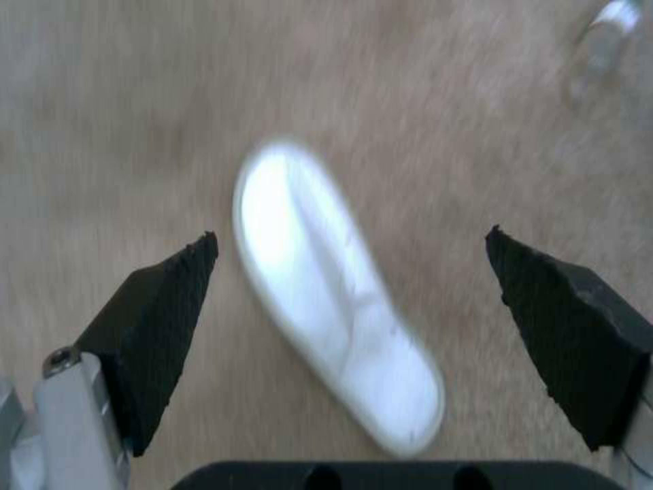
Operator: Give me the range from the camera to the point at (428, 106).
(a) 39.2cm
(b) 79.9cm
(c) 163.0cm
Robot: (a) 39.2cm
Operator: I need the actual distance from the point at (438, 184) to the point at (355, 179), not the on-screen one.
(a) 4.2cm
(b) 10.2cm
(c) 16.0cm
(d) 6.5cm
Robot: (b) 10.2cm
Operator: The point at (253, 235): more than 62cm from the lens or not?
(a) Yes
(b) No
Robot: (b) No
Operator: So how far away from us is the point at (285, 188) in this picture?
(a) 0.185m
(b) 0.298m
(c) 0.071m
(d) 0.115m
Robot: (b) 0.298m
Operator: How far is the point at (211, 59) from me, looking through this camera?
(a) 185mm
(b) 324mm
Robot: (b) 324mm
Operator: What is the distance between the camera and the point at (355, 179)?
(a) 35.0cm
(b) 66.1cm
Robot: (a) 35.0cm
